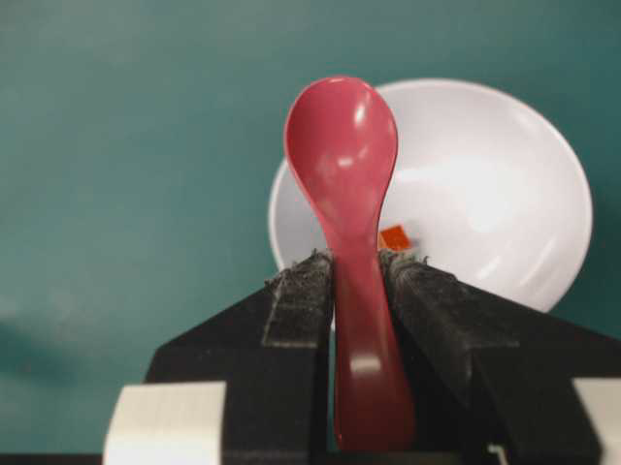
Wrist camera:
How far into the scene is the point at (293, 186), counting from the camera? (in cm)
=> 32
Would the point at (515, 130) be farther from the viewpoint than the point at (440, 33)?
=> no
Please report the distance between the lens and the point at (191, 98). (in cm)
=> 44
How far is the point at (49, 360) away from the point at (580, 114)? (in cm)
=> 35
